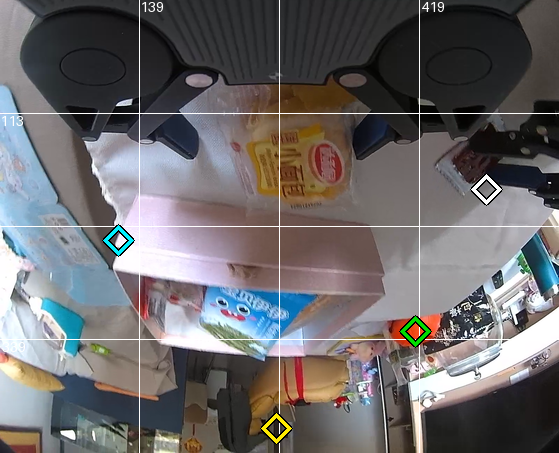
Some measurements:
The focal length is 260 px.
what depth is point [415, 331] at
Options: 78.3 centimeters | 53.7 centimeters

53.7 centimeters

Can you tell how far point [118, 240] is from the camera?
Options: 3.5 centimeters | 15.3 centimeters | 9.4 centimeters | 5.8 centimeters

15.3 centimeters

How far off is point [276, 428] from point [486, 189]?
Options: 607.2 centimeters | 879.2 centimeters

607.2 centimeters

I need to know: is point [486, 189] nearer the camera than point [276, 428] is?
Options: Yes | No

Yes

